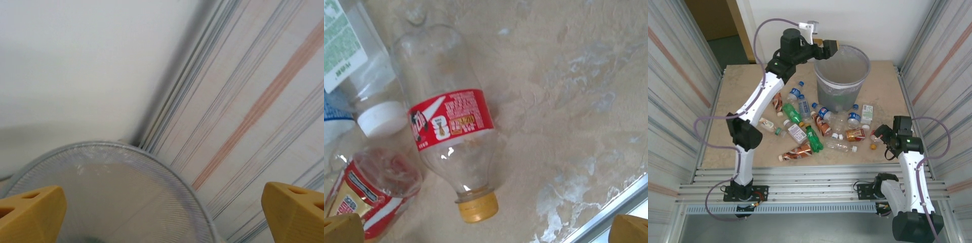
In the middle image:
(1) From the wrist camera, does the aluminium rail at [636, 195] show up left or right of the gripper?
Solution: My answer: right.
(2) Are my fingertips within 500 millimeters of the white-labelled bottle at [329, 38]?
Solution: Yes
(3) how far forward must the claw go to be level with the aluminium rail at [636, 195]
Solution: Close to 3.2 inches.
